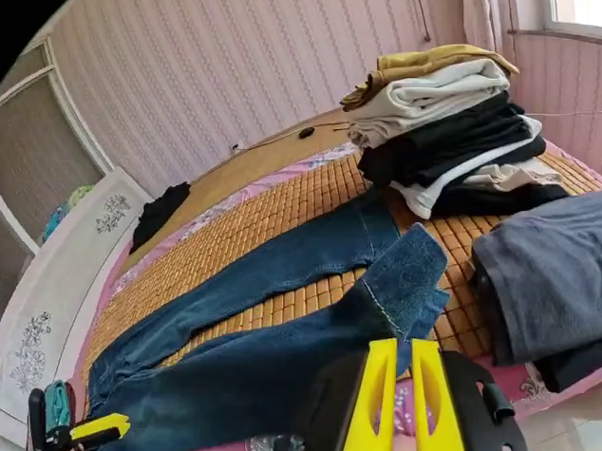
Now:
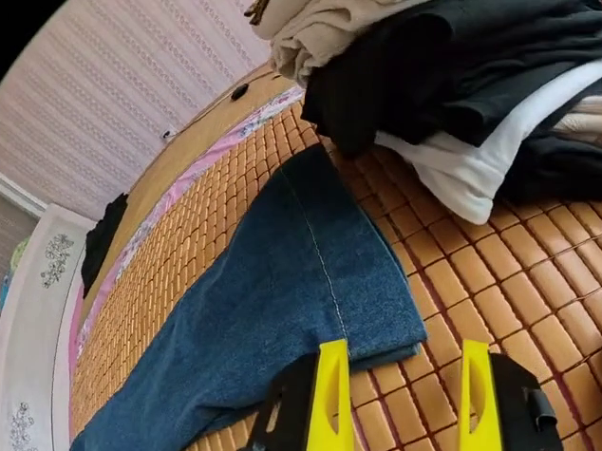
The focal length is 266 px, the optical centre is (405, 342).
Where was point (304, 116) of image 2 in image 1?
[357, 167]
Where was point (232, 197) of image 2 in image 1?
[303, 201]
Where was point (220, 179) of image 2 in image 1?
[294, 190]
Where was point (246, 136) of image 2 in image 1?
[313, 167]
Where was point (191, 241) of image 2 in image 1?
[269, 220]
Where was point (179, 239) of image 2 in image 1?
[258, 219]
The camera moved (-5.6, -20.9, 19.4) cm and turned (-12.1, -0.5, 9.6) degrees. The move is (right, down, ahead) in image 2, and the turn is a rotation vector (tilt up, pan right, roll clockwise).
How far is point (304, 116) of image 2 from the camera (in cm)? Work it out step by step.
In image 1: (357, 167)
Lens distortion: too large to triangulate
Depth by eye ≈ 22.6 cm
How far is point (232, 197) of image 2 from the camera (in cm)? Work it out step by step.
In image 1: (303, 201)
Lens distortion: too large to triangulate
Depth by eye ≈ 32.7 cm
